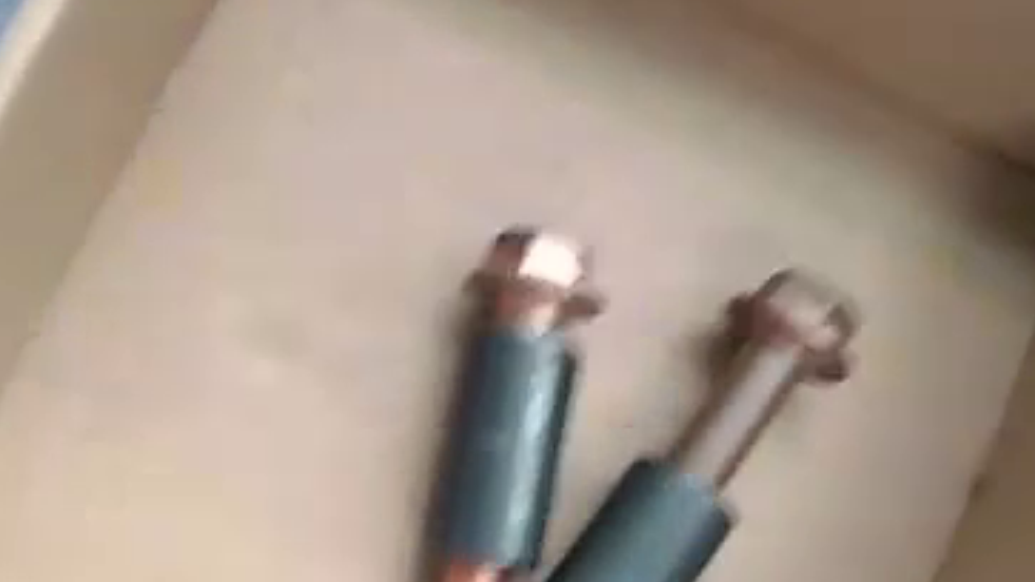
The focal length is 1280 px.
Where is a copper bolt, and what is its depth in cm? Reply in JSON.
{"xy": [794, 329], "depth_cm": 18.6}
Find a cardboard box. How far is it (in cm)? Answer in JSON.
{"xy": [95, 475], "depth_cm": 19.2}
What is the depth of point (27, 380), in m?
0.19
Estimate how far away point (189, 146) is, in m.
0.20
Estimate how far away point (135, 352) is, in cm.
19.5
